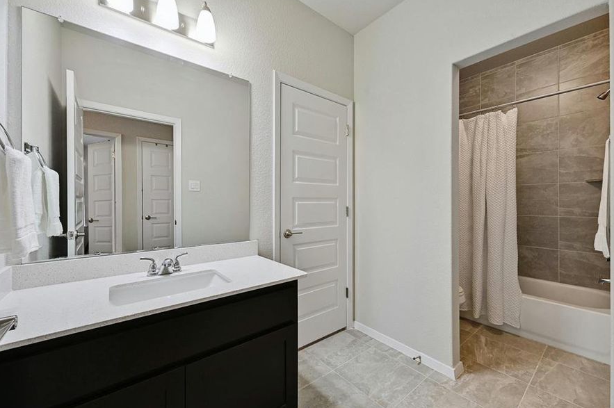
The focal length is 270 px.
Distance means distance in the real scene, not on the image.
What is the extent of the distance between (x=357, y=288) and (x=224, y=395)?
1620mm

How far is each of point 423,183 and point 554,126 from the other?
1.73 meters

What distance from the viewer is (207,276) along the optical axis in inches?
57.4

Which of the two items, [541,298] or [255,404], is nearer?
[255,404]

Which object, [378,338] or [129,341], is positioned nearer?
[129,341]

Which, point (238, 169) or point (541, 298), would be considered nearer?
point (238, 169)

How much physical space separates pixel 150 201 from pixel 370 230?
5.64 feet

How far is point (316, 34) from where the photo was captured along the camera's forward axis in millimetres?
2222

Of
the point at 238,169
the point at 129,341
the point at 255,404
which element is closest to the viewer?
the point at 129,341

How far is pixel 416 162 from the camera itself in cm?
201

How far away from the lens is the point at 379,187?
229 cm

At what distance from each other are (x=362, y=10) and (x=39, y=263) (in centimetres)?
268

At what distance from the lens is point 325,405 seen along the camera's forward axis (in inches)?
61.6

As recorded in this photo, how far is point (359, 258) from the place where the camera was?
2.49 m

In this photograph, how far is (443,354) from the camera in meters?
1.86

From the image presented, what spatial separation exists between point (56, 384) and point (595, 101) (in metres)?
3.91

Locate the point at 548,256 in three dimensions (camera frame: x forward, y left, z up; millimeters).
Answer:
(2623, -2375, -511)

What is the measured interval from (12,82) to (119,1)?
634 millimetres

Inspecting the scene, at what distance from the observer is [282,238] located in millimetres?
2033

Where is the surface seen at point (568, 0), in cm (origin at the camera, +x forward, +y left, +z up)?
(134, -133, 104)

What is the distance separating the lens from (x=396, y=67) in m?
2.14

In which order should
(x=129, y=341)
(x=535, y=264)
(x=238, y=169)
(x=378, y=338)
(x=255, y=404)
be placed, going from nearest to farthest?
(x=129, y=341), (x=255, y=404), (x=238, y=169), (x=378, y=338), (x=535, y=264)

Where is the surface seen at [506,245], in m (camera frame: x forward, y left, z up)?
(2.39, -1.79, -0.37)
